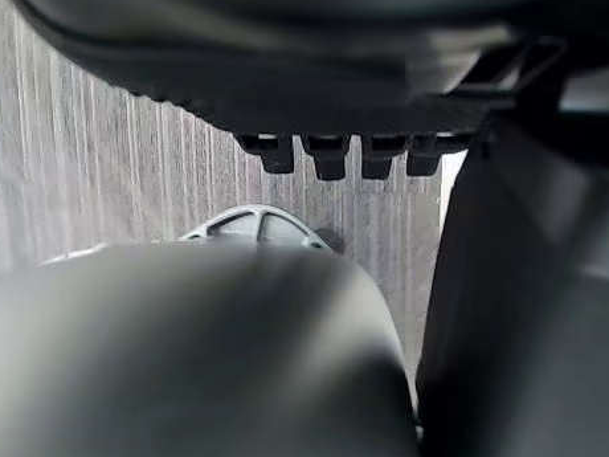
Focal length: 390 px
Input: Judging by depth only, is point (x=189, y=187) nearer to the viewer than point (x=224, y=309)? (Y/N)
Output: N
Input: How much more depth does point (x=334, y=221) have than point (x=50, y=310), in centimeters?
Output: About 53.0 cm further away.
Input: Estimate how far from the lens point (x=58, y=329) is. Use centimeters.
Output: Approximately 7.5 cm.
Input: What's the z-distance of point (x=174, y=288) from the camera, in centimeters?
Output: About 8.7 cm.
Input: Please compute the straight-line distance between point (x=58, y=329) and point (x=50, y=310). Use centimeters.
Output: Around 0.5 cm, point to point.
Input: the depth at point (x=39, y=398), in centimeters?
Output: Somewhere near 6.4 cm.
